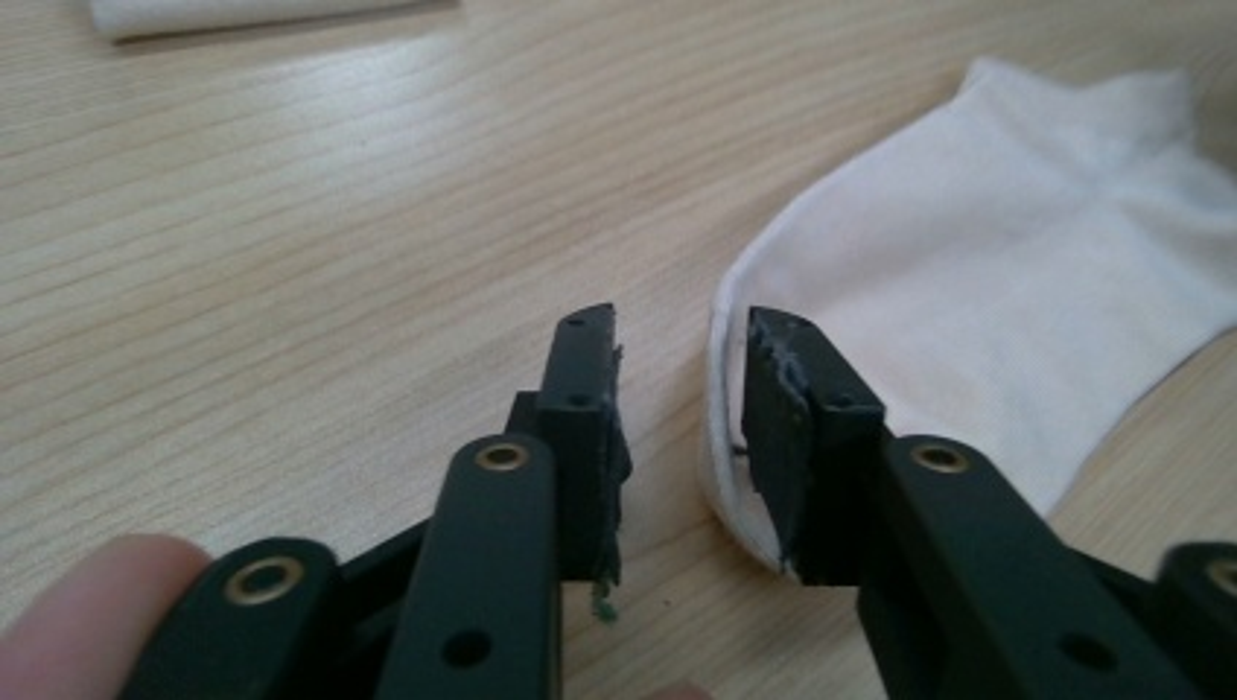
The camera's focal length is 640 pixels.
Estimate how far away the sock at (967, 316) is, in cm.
13.1
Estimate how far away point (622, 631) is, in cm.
10.0
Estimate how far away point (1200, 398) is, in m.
0.14
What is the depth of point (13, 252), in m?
0.12
